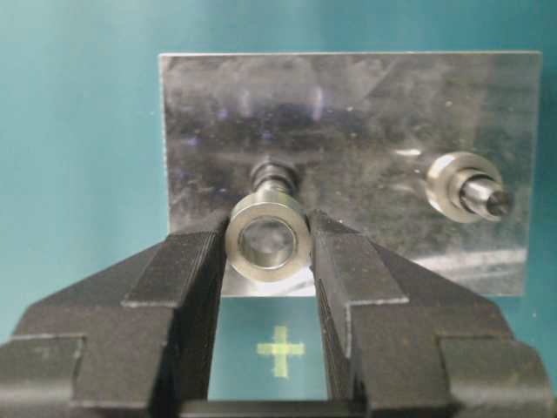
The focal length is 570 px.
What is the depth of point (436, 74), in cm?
21.7
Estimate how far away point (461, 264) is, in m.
0.233
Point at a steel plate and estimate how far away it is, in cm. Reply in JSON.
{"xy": [362, 121], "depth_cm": 22.1}
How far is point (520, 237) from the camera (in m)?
0.231
